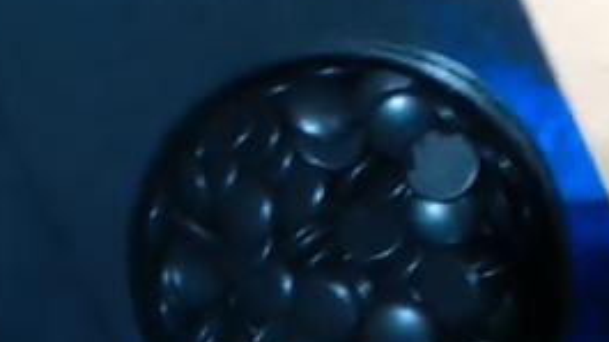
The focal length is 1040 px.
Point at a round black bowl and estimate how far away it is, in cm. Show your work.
Position in the image: (350, 242)
Endpoints: (131, 288), (565, 234)
Size in the image = √((565 - 131)² + (288 - 234)²) = 437 px
Real size ≈ 12.7 cm
Depth = focal length · real size / size in the image = 1040 · 12.7 / 437 = 30.2 cm
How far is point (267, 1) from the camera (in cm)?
33.6
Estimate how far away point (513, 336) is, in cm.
29.5
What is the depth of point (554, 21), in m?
0.323
